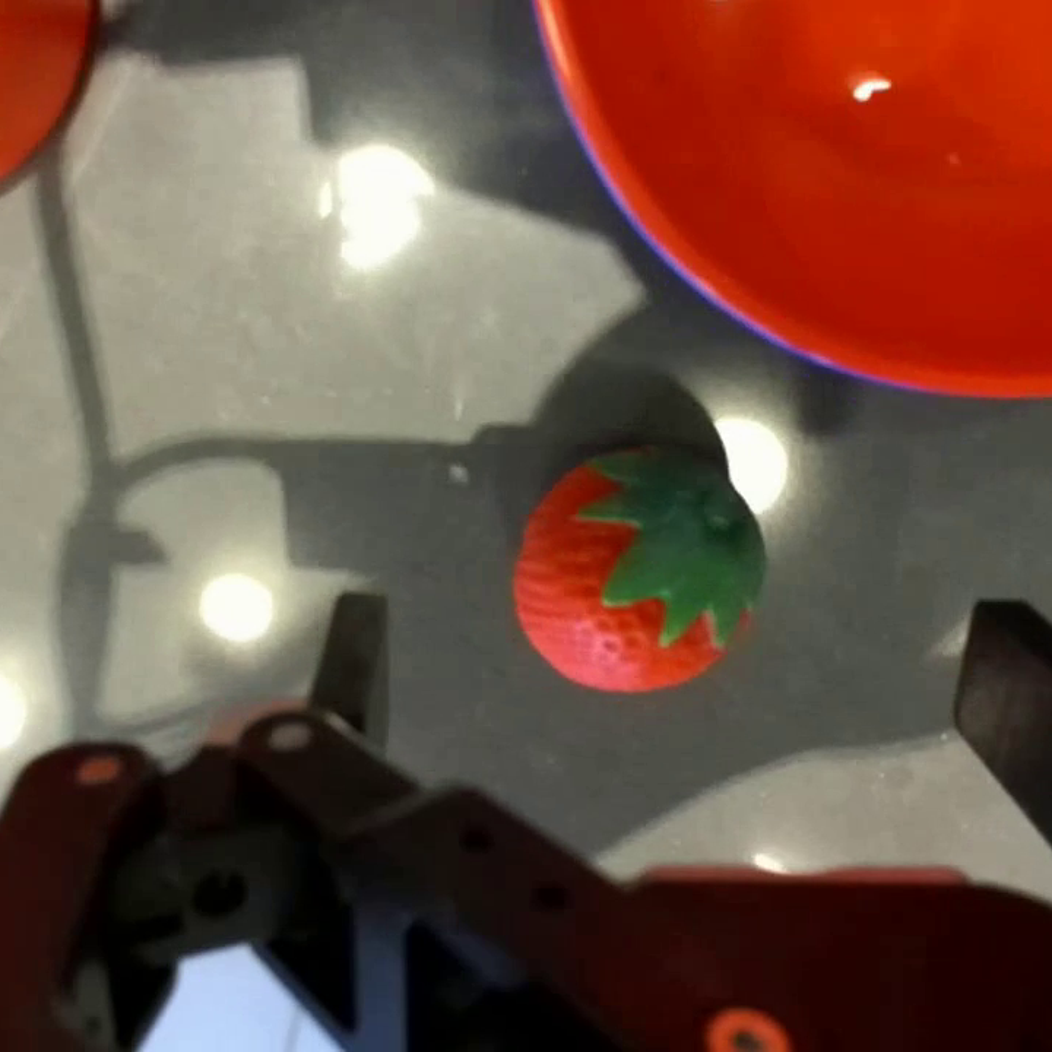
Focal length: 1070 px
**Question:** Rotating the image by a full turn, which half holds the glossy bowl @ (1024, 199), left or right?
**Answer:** right

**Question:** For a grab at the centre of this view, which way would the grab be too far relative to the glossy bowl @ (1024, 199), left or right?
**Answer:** left

